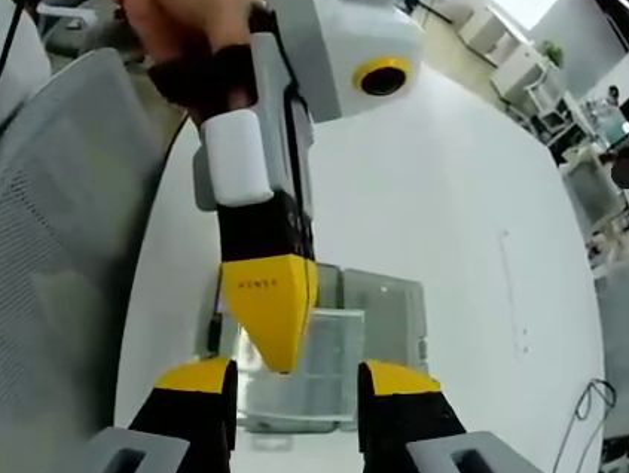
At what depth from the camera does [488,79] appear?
3.228m

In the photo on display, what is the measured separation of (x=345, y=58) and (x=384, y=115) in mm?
448

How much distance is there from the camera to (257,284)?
0.101m

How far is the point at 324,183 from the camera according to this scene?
0.404 meters

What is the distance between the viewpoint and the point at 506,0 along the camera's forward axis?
306.1 cm

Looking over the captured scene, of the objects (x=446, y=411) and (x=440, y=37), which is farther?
(x=440, y=37)

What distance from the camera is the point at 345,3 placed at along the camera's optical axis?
0.103m

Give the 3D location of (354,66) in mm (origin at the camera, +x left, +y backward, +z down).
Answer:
(-18, -121, -73)

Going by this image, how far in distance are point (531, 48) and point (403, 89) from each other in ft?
13.726

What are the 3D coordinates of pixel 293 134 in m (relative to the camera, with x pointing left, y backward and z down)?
(0.010, -0.148, -0.050)

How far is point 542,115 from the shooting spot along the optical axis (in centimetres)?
247.9

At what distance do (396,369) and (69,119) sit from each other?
0.894ft

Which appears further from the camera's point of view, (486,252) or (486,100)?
(486,100)

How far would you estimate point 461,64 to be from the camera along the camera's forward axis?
117.78 inches

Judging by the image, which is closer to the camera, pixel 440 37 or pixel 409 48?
pixel 409 48

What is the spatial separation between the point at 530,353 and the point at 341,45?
58.8 cm

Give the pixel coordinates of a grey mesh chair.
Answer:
(17,290)

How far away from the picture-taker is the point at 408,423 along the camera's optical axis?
0.068m
